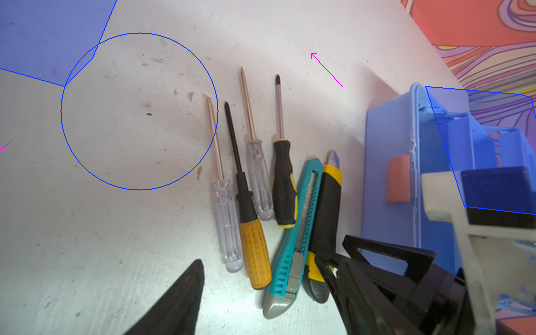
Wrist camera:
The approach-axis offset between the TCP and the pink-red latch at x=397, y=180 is 115 mm.
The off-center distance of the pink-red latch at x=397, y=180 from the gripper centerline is 143 mm to the right.
